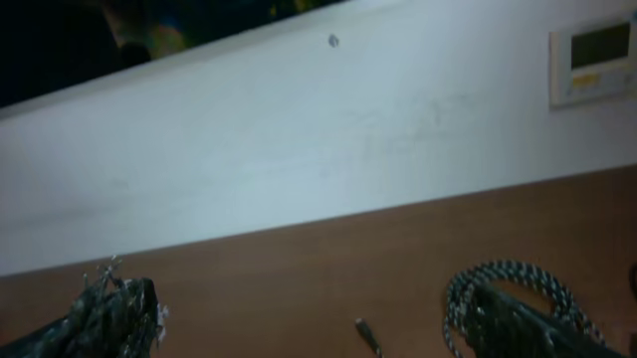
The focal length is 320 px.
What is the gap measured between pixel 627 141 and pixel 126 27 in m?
0.932

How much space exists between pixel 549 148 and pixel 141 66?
0.779 metres

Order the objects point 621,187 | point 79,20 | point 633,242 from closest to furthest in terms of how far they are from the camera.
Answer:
1. point 633,242
2. point 621,187
3. point 79,20

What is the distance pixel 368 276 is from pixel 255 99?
376 millimetres

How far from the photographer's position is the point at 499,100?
1.852ft

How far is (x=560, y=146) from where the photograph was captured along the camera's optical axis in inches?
22.90

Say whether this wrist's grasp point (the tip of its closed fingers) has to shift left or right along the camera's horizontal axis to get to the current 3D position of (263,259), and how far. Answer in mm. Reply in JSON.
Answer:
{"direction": "left", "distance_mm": 97}

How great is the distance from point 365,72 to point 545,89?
0.309 meters

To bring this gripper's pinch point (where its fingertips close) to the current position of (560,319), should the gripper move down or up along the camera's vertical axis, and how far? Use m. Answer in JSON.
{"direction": "down", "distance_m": 0.112}

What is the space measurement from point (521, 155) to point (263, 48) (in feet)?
1.679

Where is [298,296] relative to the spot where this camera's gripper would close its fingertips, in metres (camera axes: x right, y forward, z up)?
(-0.026, 0.384, -0.141)

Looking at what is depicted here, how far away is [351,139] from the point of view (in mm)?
619

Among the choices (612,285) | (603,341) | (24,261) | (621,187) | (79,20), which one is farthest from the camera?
(24,261)

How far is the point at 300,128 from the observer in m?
0.622

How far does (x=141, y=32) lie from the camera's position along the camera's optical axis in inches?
23.62

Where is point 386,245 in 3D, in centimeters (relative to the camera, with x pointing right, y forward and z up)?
(11.9, 53.9, -11.2)

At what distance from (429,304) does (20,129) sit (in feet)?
2.839

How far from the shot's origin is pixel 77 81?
2.138 feet

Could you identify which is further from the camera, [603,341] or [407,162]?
[407,162]

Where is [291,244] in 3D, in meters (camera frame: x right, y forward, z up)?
(-0.047, 0.622, -0.127)

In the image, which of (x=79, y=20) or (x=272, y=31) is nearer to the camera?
(x=272, y=31)

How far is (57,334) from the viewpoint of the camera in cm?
6.1

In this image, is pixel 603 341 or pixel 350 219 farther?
pixel 350 219

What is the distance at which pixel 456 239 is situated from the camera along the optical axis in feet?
1.662

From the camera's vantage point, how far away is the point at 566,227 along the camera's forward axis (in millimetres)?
469

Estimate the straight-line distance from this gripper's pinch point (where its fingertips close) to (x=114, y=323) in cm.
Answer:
5.1

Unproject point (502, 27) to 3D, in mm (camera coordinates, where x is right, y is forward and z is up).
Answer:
(304, 523, 246)
